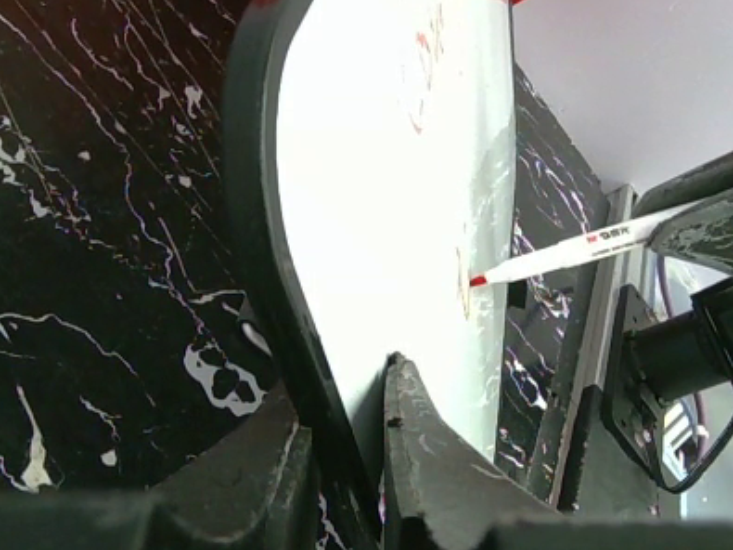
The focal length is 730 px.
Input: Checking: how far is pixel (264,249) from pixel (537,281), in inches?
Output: The distance is about 19.5 in.
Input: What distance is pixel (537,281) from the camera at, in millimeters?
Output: Close to 561 mm.
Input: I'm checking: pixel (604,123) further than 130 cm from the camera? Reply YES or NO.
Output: NO
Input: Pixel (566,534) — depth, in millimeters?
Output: About 36 mm from the camera.
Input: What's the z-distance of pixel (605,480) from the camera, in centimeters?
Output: 49.0 cm from the camera.
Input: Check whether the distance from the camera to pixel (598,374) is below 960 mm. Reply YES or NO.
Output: YES
